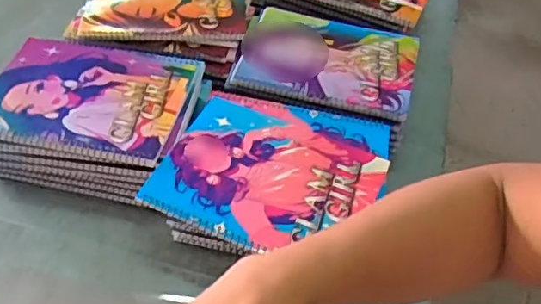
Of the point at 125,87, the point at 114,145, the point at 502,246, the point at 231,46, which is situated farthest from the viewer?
the point at 231,46

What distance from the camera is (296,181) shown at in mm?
541

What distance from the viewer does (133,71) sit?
0.63 meters

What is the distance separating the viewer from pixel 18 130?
564 mm

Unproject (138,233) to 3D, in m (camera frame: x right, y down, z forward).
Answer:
(-0.133, 0.082, 0.585)

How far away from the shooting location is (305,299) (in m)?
0.27

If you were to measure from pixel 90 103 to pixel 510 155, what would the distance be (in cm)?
242.7

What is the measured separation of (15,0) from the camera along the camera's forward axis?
83.1cm

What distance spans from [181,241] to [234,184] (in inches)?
3.64

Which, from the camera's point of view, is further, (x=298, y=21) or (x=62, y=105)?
(x=298, y=21)

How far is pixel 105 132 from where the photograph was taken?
566mm

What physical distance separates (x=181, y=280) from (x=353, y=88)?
0.28 meters

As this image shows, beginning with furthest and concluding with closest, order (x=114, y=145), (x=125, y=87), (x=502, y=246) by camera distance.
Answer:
(x=125, y=87)
(x=114, y=145)
(x=502, y=246)

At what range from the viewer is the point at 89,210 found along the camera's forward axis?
0.59 metres

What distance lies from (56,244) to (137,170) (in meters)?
0.10

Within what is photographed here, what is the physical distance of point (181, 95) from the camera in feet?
2.00

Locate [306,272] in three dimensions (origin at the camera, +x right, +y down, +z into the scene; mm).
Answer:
(18, 59, 283)

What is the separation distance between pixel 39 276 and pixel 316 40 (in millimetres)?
392

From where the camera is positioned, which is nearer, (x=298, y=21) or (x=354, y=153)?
(x=354, y=153)

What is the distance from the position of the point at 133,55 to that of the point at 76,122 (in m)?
0.12

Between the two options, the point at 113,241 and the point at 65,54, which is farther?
the point at 65,54

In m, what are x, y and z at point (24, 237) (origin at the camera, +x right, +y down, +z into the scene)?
(-0.241, 0.083, 0.574)

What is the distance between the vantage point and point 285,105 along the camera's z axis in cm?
61.9
